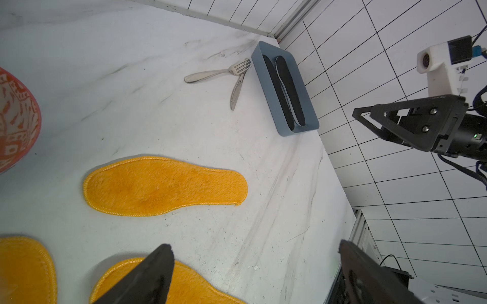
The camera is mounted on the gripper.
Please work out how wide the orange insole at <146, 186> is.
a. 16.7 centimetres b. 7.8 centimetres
b

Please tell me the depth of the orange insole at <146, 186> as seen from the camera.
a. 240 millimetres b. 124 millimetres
a

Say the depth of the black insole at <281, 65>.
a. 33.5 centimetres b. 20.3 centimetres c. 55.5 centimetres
c

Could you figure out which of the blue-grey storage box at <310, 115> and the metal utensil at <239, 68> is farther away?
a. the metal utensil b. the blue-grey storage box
b

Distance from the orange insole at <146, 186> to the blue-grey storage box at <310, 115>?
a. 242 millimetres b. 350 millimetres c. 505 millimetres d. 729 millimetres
c

